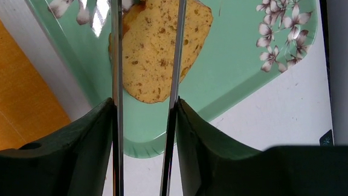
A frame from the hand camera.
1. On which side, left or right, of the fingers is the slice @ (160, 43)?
right
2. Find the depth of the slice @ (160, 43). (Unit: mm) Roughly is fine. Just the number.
225
